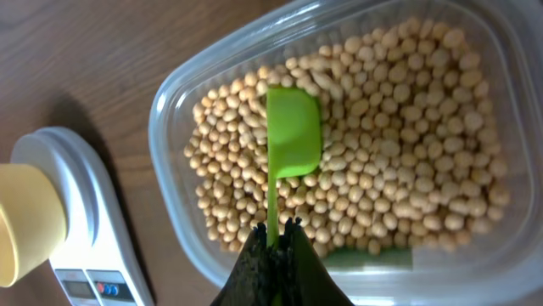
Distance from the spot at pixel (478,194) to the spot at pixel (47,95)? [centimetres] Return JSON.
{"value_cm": 40.6}
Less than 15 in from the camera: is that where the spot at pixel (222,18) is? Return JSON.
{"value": true}
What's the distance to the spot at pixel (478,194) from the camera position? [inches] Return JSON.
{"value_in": 4.0}
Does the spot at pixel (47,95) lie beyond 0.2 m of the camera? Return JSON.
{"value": true}
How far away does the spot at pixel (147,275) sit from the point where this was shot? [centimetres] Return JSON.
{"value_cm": 29.3}
